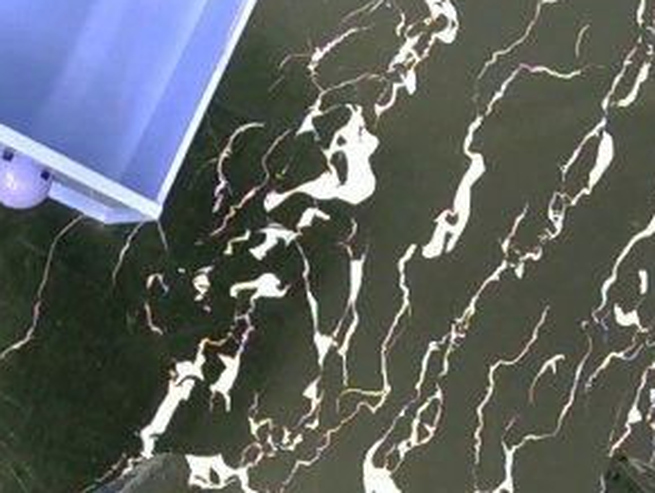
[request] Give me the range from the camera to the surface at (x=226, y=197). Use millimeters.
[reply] The camera is 359 millimeters from the surface at (x=226, y=197).
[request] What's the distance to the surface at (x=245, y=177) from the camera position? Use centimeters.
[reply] That's 36 centimeters.
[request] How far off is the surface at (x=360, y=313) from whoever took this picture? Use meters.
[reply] Close to 0.38 meters.
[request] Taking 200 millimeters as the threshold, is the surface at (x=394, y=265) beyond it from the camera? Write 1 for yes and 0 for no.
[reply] 1
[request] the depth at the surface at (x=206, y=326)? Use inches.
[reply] That's 14 inches.
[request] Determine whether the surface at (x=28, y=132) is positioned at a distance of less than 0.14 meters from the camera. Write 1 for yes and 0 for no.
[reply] 0
